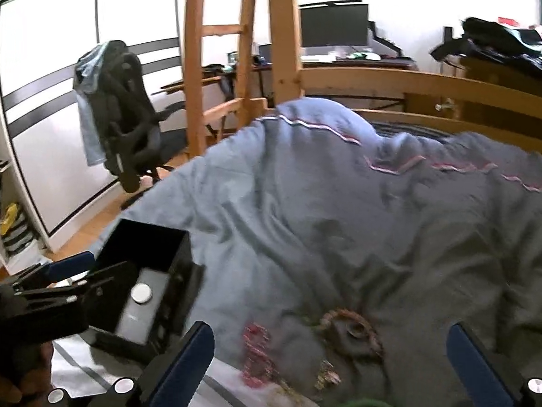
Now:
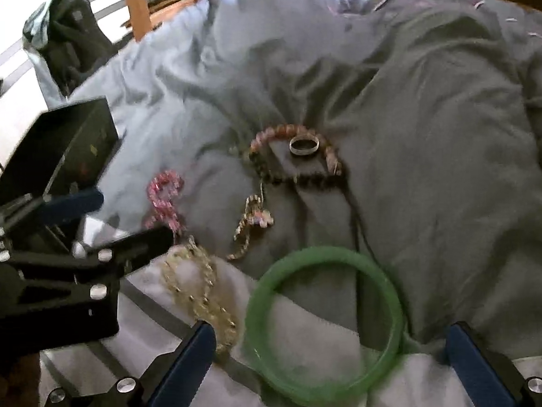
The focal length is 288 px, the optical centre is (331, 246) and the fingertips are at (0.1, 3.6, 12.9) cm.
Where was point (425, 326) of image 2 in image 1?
out of view
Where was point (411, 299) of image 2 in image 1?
out of view
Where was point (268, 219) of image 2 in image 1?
[338, 379]
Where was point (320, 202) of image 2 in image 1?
[366, 371]
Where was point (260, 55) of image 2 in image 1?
[321, 234]
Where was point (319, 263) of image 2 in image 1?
[364, 406]
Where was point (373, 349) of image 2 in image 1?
out of view
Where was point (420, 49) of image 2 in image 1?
[439, 264]
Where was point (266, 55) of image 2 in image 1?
[327, 235]
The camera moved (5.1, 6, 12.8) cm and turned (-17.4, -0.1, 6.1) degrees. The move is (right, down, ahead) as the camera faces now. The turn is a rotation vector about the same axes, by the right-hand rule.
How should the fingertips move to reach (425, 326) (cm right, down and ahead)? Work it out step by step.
Same point in image 1: out of view, so can't triangulate
Depth: about 11.4 cm
Right of the camera: about 4.0 cm
Down from the camera: about 3.4 cm
Offset = (right, down, depth) - fingertips = (4.0, 3.4, 11.4) - (0.1, 3.6, 12.9) = (3.9, -0.2, -1.5) cm
Would the fingertips close on that exact spot? maybe
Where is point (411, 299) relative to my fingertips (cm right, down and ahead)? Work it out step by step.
Same point in image 1: out of view, so can't triangulate
Depth: about 12.2 cm
Right of the camera = (x - centre x) * depth / focal length = (411 - 331) * 12.2 / 288 = 3.4 cm
Down from the camera = (y - centre y) * depth / focal length = (299 - 246) * 12.2 / 288 = 2.2 cm
Offset = (right, down, depth) - fingertips = (3.4, 2.2, 12.2) - (0.1, 3.6, 12.9) = (3.3, -1.4, -0.7) cm
Would the fingertips close on that exact spot? maybe
